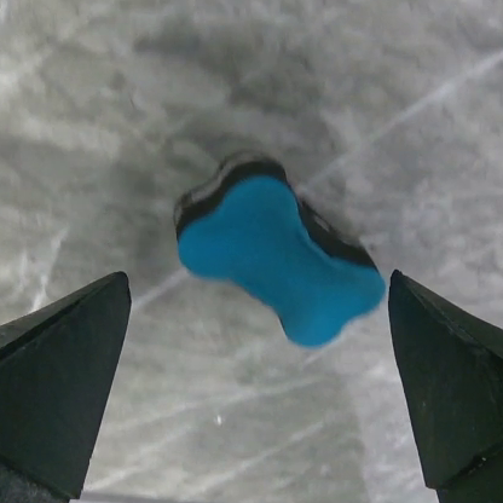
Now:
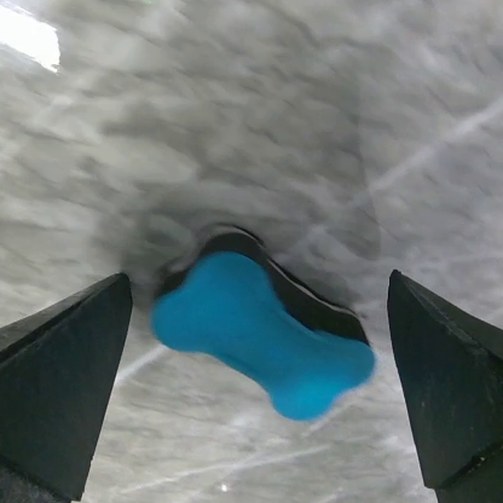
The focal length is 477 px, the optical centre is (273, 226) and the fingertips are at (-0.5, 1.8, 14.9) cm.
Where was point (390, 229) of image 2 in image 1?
[404, 163]
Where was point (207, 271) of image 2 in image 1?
[237, 197]
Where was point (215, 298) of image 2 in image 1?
[243, 224]
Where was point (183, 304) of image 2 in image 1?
[209, 231]
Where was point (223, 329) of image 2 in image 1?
[248, 255]
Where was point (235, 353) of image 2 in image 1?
[256, 281]
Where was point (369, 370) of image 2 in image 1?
[379, 297]
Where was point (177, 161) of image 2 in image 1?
[209, 84]
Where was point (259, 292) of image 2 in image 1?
[287, 218]
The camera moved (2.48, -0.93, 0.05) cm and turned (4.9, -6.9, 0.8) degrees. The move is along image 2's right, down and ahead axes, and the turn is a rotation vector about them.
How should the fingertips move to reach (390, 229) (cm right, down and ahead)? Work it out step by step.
In image 1: (404, 163)
Lens distortion: small
With the camera's turn undone = (404, 163) rotated by (-4.9, 6.9, -0.8) degrees = (466, 200)
Disparity in x = 466 − 390 = 76 px
Pixels from centre = 466 − 273 = 193 px
Depth = (focal length × move right − pixels from centre × move ahead) / disparity = (477 × 2.48 − 193 × 0.05) / 76 = (1182.96 − 9.65) / 76 = 1173.31 / 76 = 15.4 cm
Right of the camera = (x − centre x) × depth / focal length = (390 − 273) × 15.4 / 477 = 3.8 cm
Down from the camera = (y − centre y) × depth / focal length = (229 − 226) × 15.4 / 477 = 0.1 cm
From the fingertips = (right, down, depth) − fingertips = (3.8, 0.1, 15.4) − (-0.5, 1.8, 14.9) = (4.3, -1.7, 0.5) cm
Would closing now pinch that exact spot? no
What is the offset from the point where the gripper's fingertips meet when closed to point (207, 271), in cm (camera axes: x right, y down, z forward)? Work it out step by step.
In image 1: (237, 197)
Lens distortion: small
With the camera's turn undone = (237, 197) rotated by (-4.9, 6.9, -0.8) degrees = (294, 238)
Disparity in x = 294 − 207 = 87 px
Pixels from centre = 294 − 273 = 21 px
Depth = (focal length × move right − pixels from centre × move ahead) / disparity = (477 × 2.48 − 21 × 0.05) / 87 = (1182.96 − 1.05) / 87 = 1181.91 / 87 = 13.6 cm
Right of the camera = (x − centre x) × depth / focal length = (207 − 273) × 13.6 / 477 = -1.9 cm
Down from the camera = (y − centre y) × depth / focal length = (271 − 226) × 13.6 / 477 = 1.3 cm
From the fingertips = (right, down, depth) − fingertips = (-1.9, 1.3, 13.6) − (-0.5, 1.8, 14.9) = (-1.4, -0.5, -1.3) cm
Would closing now pinch that exact spot? maybe
